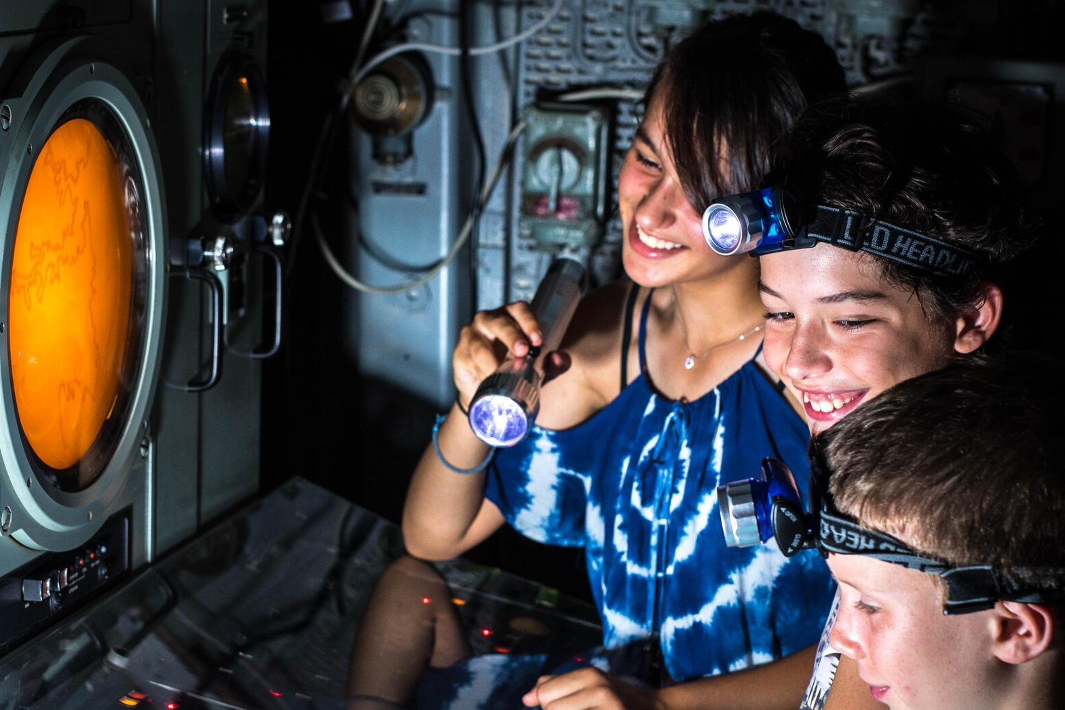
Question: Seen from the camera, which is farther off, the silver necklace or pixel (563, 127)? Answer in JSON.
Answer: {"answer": "pixel (563, 127)"}

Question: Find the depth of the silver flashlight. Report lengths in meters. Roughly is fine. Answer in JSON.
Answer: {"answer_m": 2.4}

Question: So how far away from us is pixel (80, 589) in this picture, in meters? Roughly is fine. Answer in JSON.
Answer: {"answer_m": 2.5}

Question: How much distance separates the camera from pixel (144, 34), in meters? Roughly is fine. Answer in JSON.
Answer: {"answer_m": 2.5}

